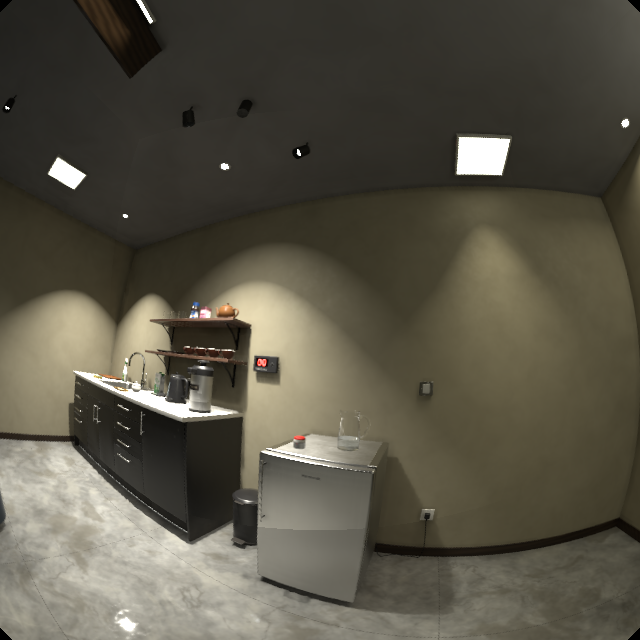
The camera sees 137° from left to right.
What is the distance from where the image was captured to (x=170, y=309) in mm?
2489

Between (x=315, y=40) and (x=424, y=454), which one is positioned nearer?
(x=315, y=40)

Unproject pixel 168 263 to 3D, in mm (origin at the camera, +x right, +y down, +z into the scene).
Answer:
(-1746, -651, 2698)

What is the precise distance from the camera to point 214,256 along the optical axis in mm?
2416

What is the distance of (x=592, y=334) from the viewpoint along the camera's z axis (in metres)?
1.141

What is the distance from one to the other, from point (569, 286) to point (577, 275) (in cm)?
13.3

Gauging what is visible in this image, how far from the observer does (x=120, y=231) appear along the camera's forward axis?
259.5 centimetres

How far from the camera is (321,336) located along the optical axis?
1837 millimetres

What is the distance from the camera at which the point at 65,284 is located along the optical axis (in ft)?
6.991

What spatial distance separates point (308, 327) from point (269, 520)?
126.9 cm

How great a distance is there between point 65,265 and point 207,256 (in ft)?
6.358

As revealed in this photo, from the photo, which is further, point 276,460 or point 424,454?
point 424,454

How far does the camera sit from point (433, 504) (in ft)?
4.272

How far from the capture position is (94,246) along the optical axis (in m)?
2.481

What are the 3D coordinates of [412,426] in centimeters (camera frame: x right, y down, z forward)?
(56.8, 65.4, 148.8)

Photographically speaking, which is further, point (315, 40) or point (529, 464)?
point (529, 464)

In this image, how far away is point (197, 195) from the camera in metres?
2.076

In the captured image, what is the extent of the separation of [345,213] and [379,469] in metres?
1.797

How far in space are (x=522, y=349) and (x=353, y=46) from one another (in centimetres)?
195.0

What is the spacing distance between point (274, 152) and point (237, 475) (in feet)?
7.893

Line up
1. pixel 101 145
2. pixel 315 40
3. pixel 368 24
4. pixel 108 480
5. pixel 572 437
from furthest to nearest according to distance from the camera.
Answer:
pixel 108 480 → pixel 101 145 → pixel 572 437 → pixel 315 40 → pixel 368 24

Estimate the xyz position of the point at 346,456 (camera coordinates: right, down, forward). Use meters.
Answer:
(0.127, 0.656, 1.168)

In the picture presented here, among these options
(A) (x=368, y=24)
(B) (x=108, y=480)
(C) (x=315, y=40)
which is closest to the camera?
(A) (x=368, y=24)
